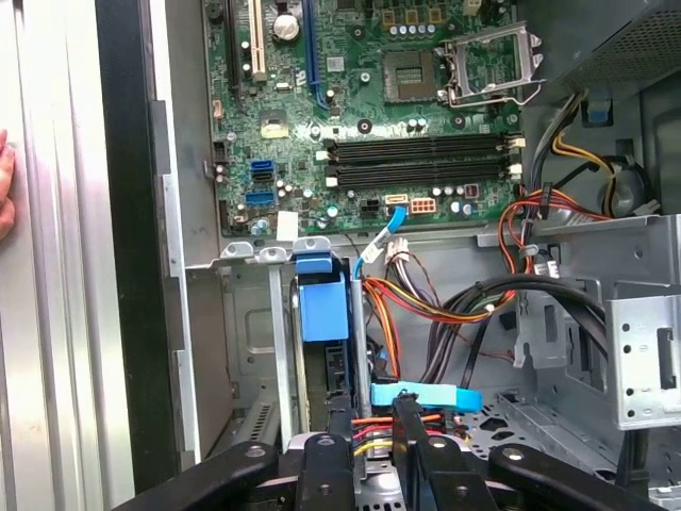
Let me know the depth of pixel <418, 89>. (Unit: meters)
0.334 m
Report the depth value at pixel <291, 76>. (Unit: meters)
0.333 m
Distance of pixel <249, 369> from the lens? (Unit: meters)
0.346 m
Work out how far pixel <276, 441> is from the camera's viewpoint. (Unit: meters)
0.264 m
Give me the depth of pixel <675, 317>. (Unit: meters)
0.192 m
